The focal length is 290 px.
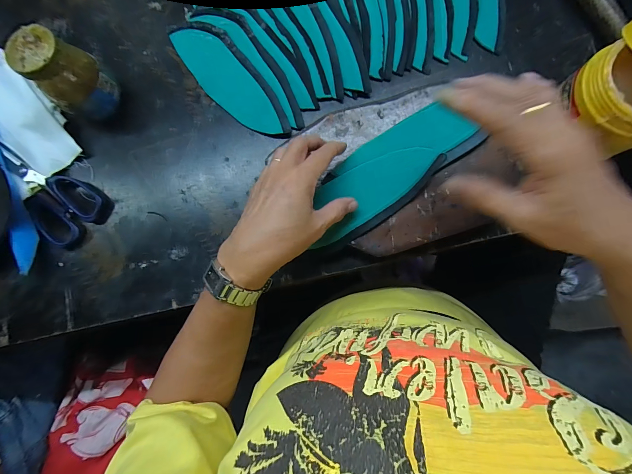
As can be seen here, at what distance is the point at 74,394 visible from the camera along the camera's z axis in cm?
53.0

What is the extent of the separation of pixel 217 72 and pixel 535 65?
39.3cm

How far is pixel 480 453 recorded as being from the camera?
15.8 cm

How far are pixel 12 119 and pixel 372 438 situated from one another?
0.510 meters

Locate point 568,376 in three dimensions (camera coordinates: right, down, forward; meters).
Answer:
(0.456, 0.253, 0.518)

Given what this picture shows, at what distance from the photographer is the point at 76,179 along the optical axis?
0.362m

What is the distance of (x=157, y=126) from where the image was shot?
0.372 meters

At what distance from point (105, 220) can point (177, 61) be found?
22.6 centimetres

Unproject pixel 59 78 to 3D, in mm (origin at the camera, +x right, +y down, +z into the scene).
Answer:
(-272, -168, 304)

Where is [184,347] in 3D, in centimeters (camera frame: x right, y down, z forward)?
(-12.4, 10.4, 27.0)

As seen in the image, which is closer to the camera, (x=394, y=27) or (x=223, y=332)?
(x=223, y=332)

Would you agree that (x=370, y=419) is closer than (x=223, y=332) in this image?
Yes

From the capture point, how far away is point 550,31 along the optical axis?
0.350 metres

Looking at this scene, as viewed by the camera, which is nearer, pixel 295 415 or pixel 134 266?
pixel 295 415

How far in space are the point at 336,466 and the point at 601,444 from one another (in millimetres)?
141

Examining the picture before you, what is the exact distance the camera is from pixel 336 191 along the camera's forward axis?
12.41 inches

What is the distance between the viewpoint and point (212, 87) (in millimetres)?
368

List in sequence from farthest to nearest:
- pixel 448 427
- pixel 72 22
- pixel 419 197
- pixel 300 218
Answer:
pixel 72 22
pixel 419 197
pixel 300 218
pixel 448 427

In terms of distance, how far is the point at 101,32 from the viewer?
0.395 meters

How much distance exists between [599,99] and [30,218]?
0.627 meters

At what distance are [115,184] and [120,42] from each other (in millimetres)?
199

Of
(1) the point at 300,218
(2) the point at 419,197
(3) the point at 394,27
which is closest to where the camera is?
(1) the point at 300,218

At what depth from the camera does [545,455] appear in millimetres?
152
